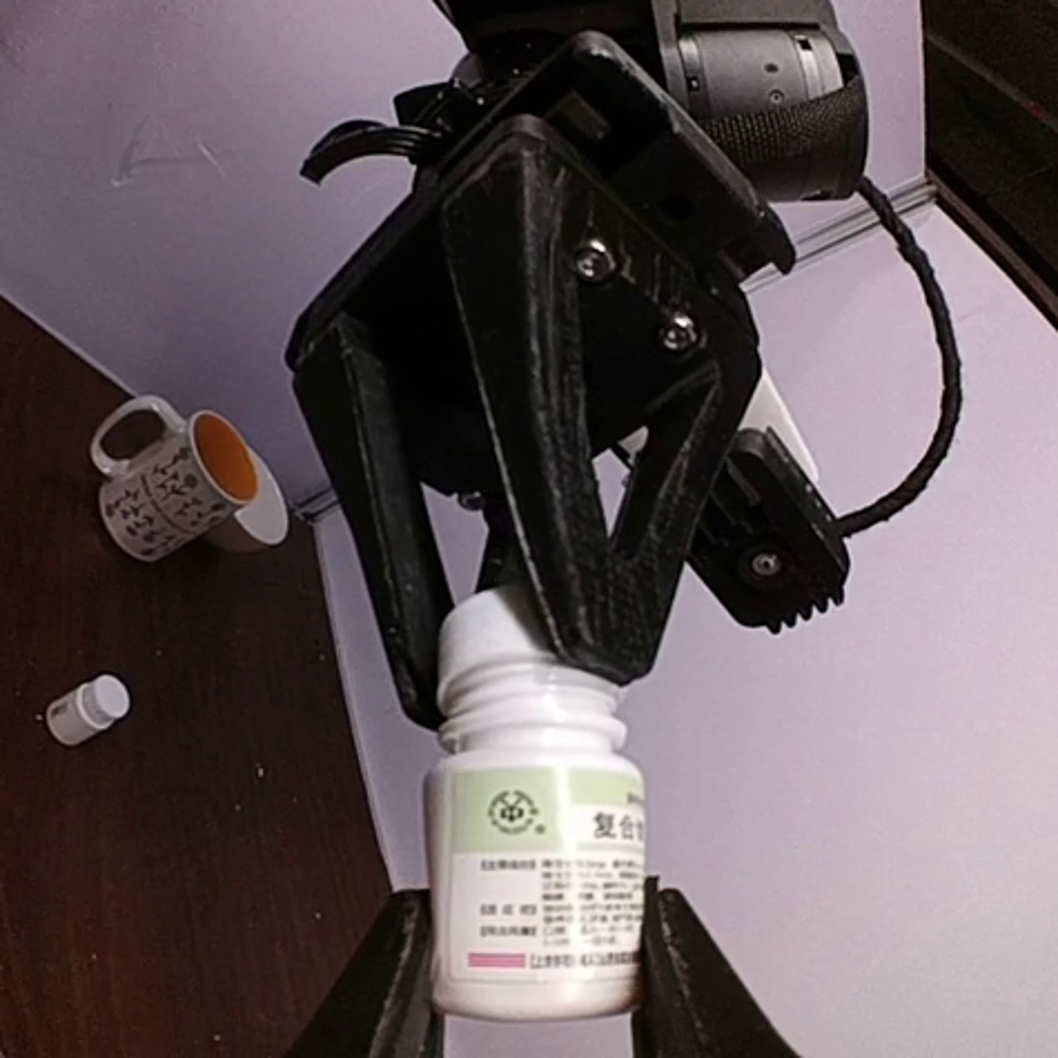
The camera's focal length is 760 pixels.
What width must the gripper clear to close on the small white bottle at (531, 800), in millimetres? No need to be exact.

27 millimetres

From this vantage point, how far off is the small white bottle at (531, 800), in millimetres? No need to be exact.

83 millimetres

